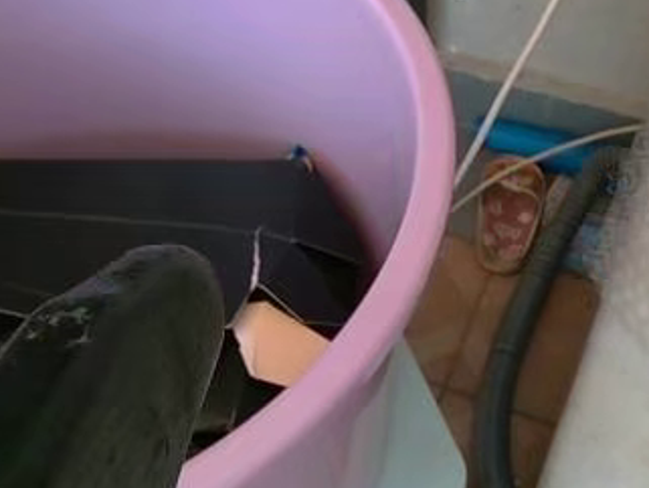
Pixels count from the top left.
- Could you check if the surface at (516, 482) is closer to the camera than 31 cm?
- no
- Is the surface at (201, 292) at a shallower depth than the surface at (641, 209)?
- yes
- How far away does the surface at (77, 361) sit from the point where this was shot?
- around 7.1 cm
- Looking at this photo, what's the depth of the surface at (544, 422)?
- around 80.8 cm
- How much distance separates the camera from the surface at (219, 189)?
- around 41.7 cm
